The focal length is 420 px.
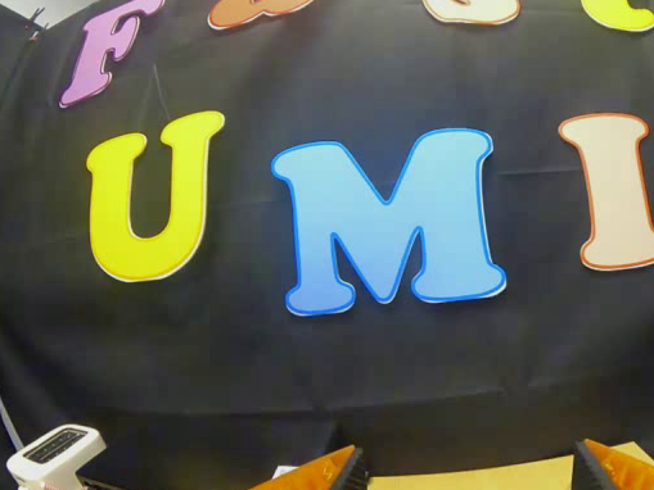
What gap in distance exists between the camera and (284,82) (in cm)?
65.7

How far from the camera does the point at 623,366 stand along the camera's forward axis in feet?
1.654

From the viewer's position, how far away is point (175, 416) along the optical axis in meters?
0.684

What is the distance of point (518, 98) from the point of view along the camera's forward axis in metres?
0.561

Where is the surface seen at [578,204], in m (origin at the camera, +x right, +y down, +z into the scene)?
(0.372, -0.078, 0.532)

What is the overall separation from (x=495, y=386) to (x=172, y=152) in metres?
0.714

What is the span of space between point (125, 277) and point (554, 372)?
2.512 feet

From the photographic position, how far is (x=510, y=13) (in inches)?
22.41

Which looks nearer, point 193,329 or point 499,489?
point 499,489

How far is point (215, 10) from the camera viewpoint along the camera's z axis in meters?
0.706

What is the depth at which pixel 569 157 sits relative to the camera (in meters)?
0.536

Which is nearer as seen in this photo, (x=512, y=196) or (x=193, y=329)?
(x=512, y=196)

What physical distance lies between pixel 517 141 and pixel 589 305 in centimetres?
31.4

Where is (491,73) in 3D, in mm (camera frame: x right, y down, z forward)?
(240, -322, 573)

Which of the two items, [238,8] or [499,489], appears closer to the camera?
[499,489]

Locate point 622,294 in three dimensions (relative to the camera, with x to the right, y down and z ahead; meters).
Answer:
(0.450, 0.082, 0.509)

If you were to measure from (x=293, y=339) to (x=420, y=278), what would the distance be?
233 mm

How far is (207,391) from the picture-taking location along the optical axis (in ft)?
2.252

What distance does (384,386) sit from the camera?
2.007ft

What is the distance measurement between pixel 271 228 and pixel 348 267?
14.4 cm

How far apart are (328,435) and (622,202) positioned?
0.590m
